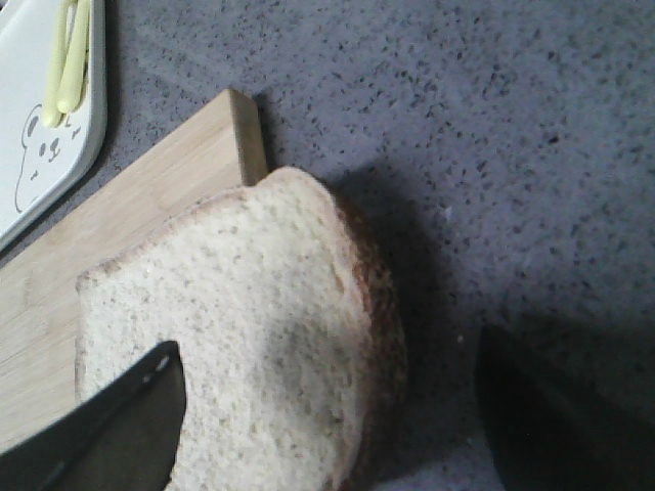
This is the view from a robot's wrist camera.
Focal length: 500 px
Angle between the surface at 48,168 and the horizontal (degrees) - 1 deg
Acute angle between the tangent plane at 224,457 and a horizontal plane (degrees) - 2 deg
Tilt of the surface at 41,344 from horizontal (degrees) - 1 deg
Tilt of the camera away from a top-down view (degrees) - 40 deg
